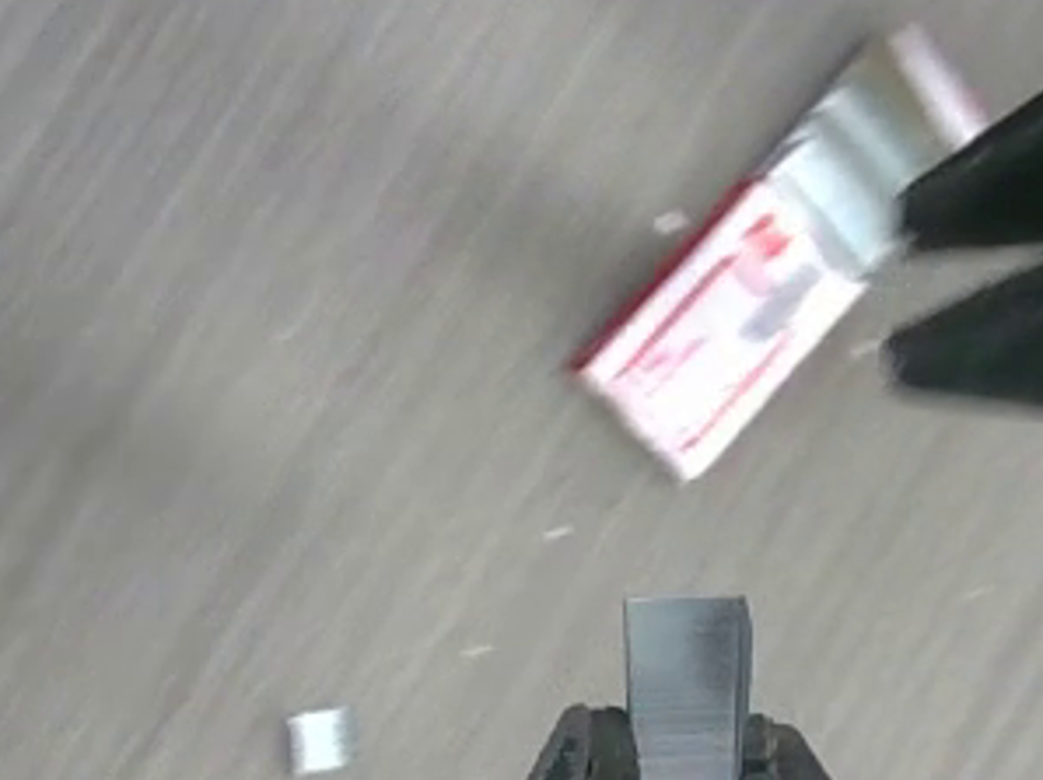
How wide is the white-and-red box, so I know how far to open the claw?
A: 41mm
B: 20mm
=> A
what is distance of the white-and-red box to the camera
A: 84mm
B: 42mm
C: 167mm
D: 333mm
=> D
